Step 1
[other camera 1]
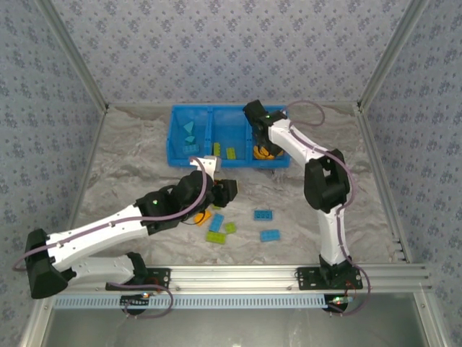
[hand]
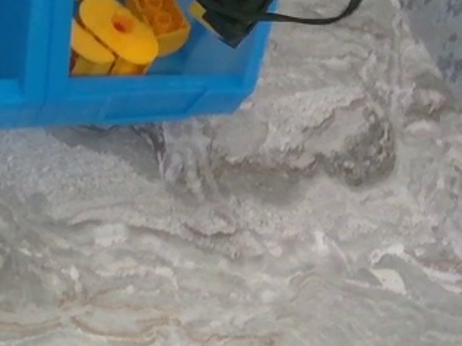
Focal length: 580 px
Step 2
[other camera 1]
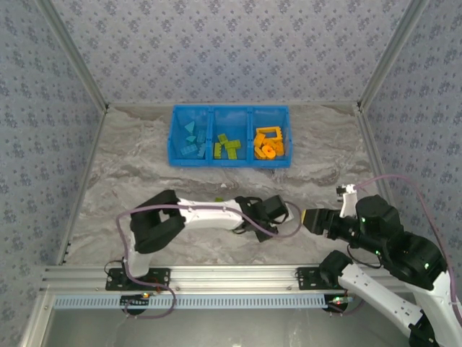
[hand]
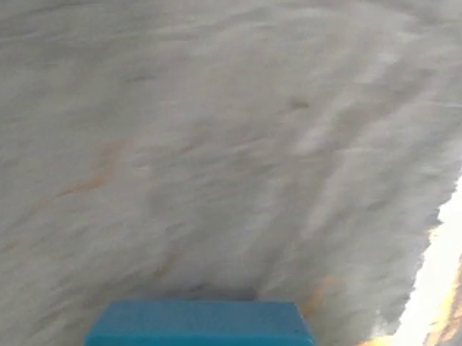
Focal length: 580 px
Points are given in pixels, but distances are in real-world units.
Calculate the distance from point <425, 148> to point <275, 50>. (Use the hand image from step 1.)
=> 180 mm.
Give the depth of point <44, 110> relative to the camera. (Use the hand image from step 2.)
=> 107 mm.
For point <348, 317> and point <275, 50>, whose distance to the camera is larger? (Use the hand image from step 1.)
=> Point <275, 50>.
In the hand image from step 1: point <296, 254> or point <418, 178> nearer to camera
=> Point <296, 254>.
